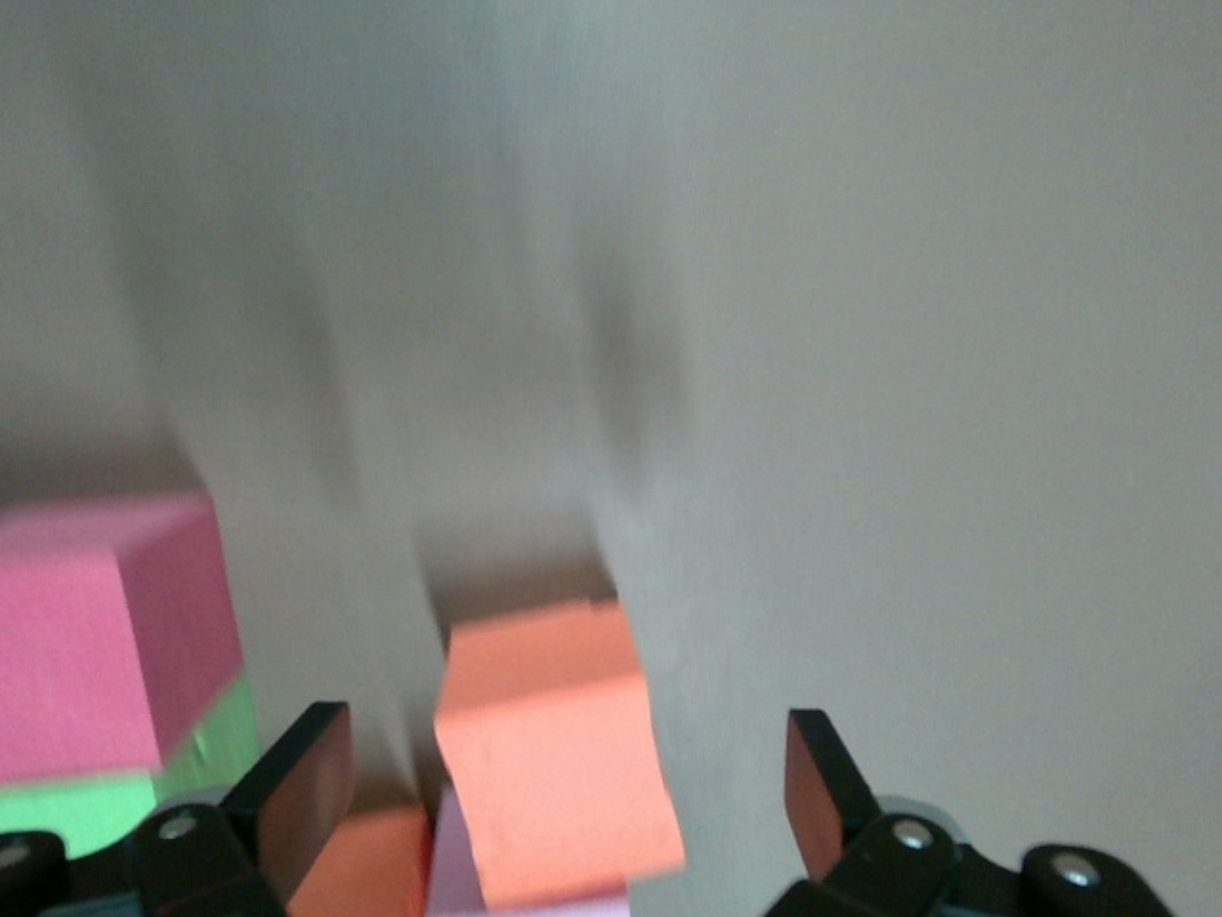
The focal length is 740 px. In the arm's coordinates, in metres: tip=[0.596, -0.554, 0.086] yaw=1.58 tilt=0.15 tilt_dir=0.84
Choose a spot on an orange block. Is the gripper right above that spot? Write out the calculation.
Orange block: at (545, 726)
Spot straight below the gripper: (565, 689)
Offset right in the picture ≈ -0.006 m
Offset up in the picture ≈ -0.007 m
Picture right, in the arm's axes = (cos(yaw), sin(yaw)) = (cos(1.58), sin(1.58)) = (-0.009, 1.000)
Picture up, in the arm's axes = (-sin(yaw), cos(yaw)) = (-1.000, -0.009)
Move = offset right * picture right + offset up * picture up = -0.006 * (-0.009, 1.000) + (-0.007) * (-1.000, -0.009) = (0.007, -0.006) m
Target = tip + move = (0.596, -0.554) + (0.007, -0.006) = (0.603, -0.560) m
Length of the move = sqrt(0.007^2 + (-0.006)^2) = 0.009 m
Lined up (within 0.02 m)? 0.009 < 0.02, so yes
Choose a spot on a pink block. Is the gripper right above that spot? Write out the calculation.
Pink block: at (121, 648)
Spot straight below the gripper: (565, 689)
Offset right in the picture ≈ -0.111 m
Offset up in the picture ≈ 0.014 m
Picture right, in the arm's axes = (cos(yaw), sin(yaw)) = (cos(1.58), sin(1.58)) = (-0.009, 1.000)
Picture up, in the arm's axes = (-sin(yaw), cos(yaw)) = (-1.000, -0.009)
Move = offset right * picture right + offset up * picture up = -0.111 * (-0.009, 1.000) + 0.014 * (-1.000, -0.009) = (-0.013, -0.111) m
Target = tip + move = (0.596, -0.554) + (-0.013, -0.111) = (0.583, -0.665) m
Length of the move = sqrt((-0.013)^2 + (-0.111)^2) = 0.112 m
Lined up (within 0.02 m)? 0.112 >= 0.02, so no
